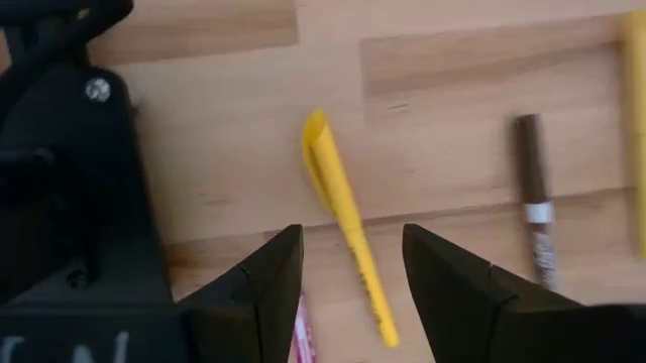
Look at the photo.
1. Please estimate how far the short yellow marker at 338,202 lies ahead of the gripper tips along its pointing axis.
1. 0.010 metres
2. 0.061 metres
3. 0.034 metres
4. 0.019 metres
2. 0.061 metres
